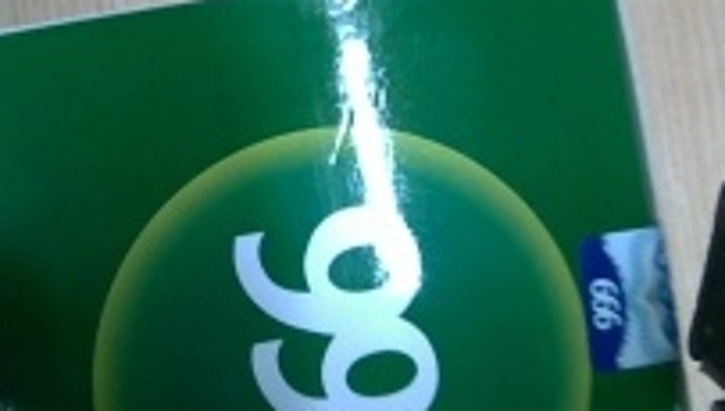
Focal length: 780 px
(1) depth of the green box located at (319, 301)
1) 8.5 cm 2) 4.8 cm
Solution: 1)
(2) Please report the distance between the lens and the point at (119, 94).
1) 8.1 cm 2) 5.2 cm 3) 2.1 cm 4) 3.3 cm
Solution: 1)
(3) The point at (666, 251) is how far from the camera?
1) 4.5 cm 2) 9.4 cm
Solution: 2)
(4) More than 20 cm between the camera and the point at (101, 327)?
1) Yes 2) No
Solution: 2)
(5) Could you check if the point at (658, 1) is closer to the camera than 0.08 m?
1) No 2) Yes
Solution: 1)
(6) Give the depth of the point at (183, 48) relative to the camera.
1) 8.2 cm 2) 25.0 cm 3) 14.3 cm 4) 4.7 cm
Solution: 1)
